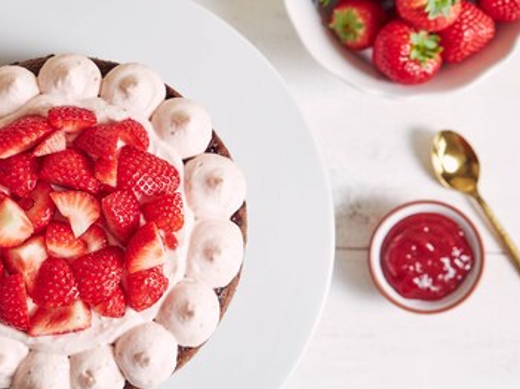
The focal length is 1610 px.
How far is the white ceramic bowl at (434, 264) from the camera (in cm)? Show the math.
Edges: (367, 256), (486, 256)
Physical span ≈ 7.8 cm
Span in pixels = 486 − 367 = 119 px
Distance = focal length × physical span ÷ span in pixels = 1610 × 7.8 ÷ 119 = 105.5 cm
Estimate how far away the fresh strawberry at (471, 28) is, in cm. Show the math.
Edges: (484, 11), (446, 63)
Physical span ≈ 4.1 cm
Span in pixels = √((484 − 446)² + (63 − 11)²) = 64 px
Distance = focal length × physical span ÷ span in pixels = 1610 × 4.1 ÷ 64 = 103.1 cm
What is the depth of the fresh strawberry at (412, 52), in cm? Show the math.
Edges: (371, 51), (442, 51)
Physical span ≈ 4.5 cm
Span in pixels = 442 − 371 = 71 px
Distance = focal length × physical span ÷ span in pixels = 1610 × 4.5 ÷ 71 = 102.0 cm
